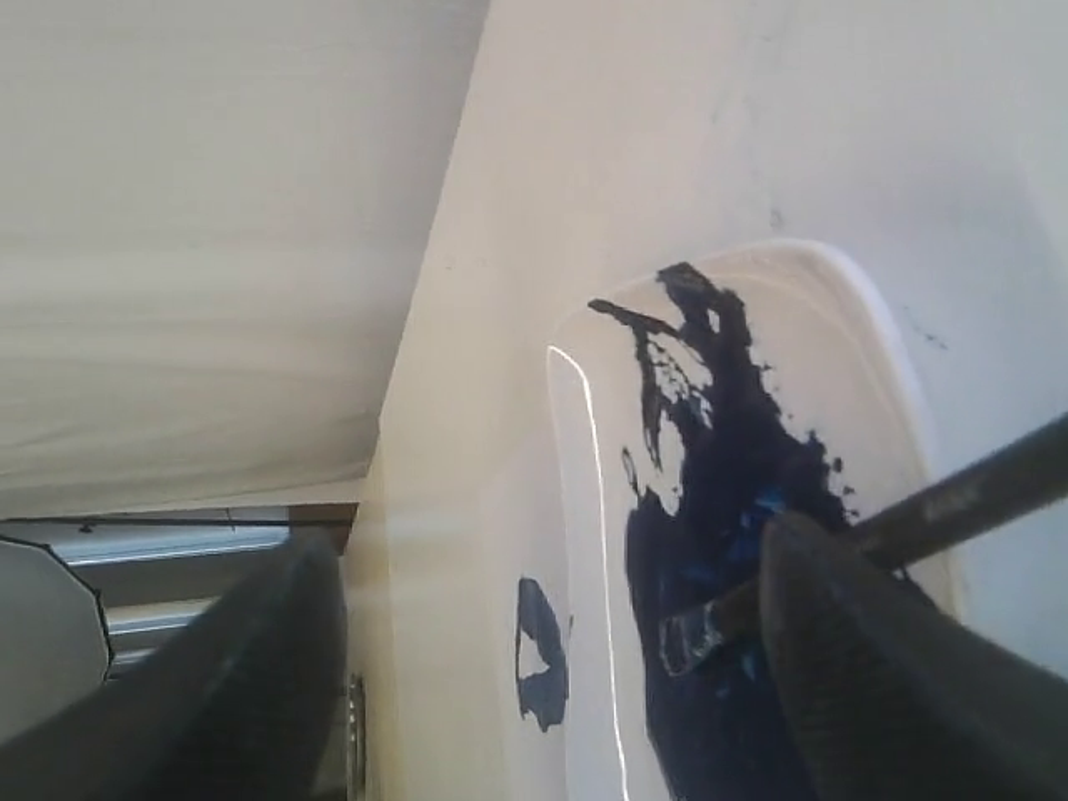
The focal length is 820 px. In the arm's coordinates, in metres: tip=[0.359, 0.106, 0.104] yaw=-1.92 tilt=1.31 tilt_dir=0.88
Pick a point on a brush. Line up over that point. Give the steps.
Brush: at (968, 493)
Spot straight below the gripper: (959, 564)
Offset right in the picture ≈ 0.005 m
Offset up in the picture ≈ 0.013 m
Picture right, in the arm's axes = (cos(yaw), sin(yaw)) = (cos(-1.92), sin(-1.92)) = (-0.342, -0.940)
Picture up, in the arm's axes = (-sin(yaw), cos(yaw)) = (0.940, -0.342)
Move = offset right * picture right + offset up * picture up = 0.005 * (-0.342, -0.940) + 0.013 * (0.940, -0.342) = (0.011, -0.009) m
Target = tip + move = (0.359, 0.106) + (0.011, -0.009) = (0.370, 0.097) m
Distance to move = sqrt(0.011^2 + (-0.009)^2) = 0.014 m
Lined up before the move (within 0.02 m)? 0.014 < 0.02, so yes
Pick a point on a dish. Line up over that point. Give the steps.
Dish: at (870, 336)
Spot straight below the gripper: (959, 564)
Offset right in the picture ≈ -0.051 m
Offset up in the picture ≈ 0.039 m
Picture right, in the arm's axes = (cos(yaw), sin(yaw)) = (cos(-1.92), sin(-1.92)) = (-0.342, -0.940)
Picture up, in the arm's axes = (-sin(yaw), cos(yaw)) = (0.940, -0.342)
Move = offset right * picture right + offset up * picture up = -0.051 * (-0.342, -0.940) + 0.039 * (0.940, -0.342) = (0.054, 0.035) m
Target = tip + move = (0.359, 0.106) + (0.054, 0.035) = (0.413, 0.141) m
Distance to move = sqrt(0.054^2 + 0.035^2) = 0.064 m
Lined up before the move (within 0.02 m)? 0.064 >= 0.02, so no
